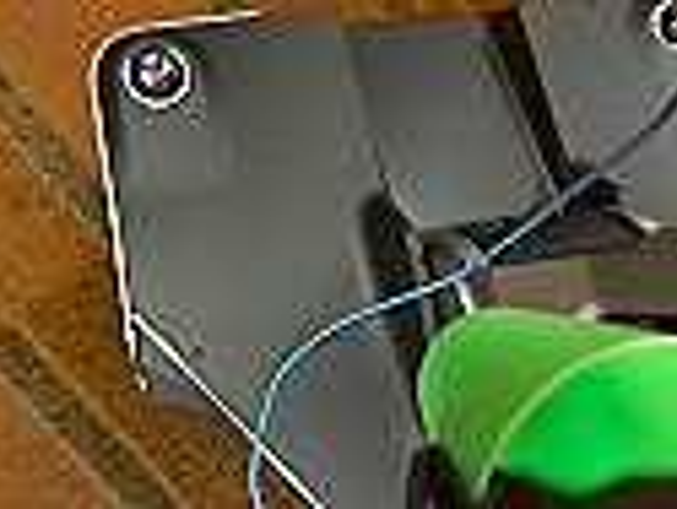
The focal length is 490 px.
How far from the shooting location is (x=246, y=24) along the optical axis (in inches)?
17.46

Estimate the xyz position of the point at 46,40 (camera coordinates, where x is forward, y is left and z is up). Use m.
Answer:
(0.665, 0.386, 0.283)

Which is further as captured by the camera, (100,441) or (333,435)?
(100,441)

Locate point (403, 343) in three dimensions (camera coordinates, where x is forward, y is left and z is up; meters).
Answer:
(0.398, -0.053, -0.073)

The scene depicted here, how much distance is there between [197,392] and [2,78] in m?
0.535

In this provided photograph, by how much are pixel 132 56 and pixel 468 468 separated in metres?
0.410

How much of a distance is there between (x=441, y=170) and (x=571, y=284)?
0.219 meters

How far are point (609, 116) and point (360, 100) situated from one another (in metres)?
0.270

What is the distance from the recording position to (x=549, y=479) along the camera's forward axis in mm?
171

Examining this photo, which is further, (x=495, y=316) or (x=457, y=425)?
(x=495, y=316)

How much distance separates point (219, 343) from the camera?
38.7 cm

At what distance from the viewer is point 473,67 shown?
504 millimetres

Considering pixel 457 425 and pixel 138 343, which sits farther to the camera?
pixel 138 343

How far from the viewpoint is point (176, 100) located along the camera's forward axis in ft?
1.366

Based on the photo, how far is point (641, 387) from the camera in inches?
6.05

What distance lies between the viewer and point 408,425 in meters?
0.391

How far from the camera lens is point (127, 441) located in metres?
0.663

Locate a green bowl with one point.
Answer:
(614, 397)
